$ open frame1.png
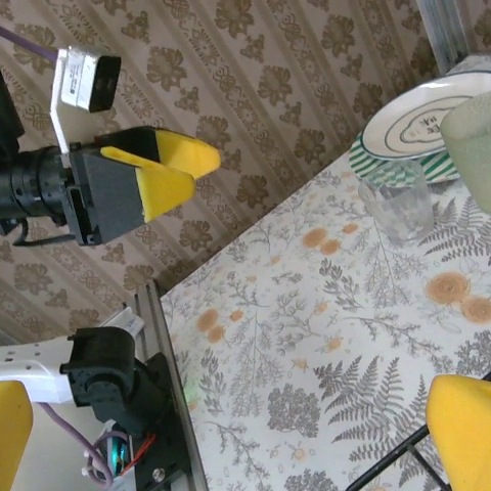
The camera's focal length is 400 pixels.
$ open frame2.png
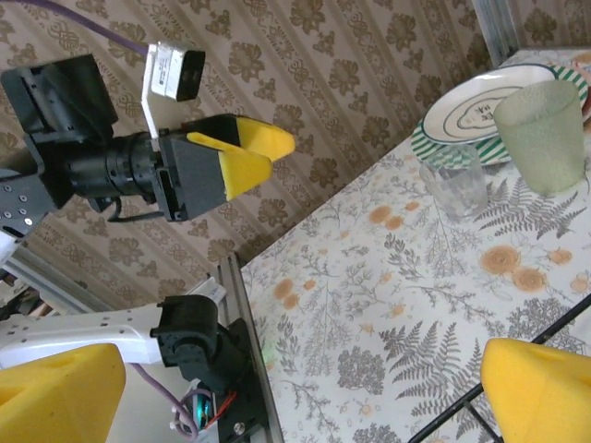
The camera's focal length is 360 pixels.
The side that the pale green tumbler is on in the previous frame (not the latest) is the right.
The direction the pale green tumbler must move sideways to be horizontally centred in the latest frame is left.
